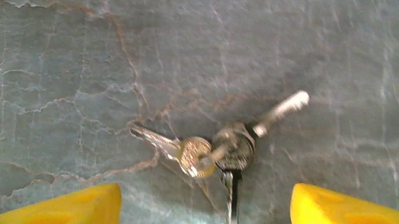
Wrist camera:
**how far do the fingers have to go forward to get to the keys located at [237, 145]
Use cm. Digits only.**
2

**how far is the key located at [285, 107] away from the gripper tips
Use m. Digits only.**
0.04

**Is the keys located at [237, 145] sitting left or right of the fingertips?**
right

